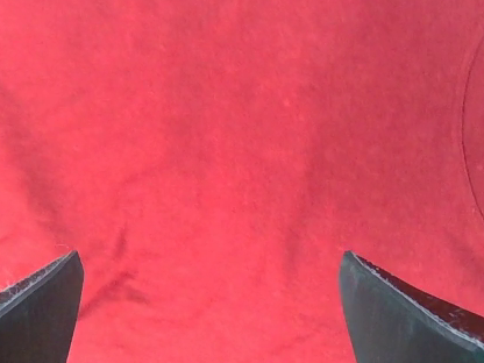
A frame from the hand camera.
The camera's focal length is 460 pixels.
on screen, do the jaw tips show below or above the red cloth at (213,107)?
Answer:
In the picture, the jaw tips are below the red cloth at (213,107).
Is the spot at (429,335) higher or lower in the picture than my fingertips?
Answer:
In the picture, the spot at (429,335) appears lower than the fingertips.
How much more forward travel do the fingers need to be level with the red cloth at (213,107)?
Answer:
139 millimeters from the fingertips.
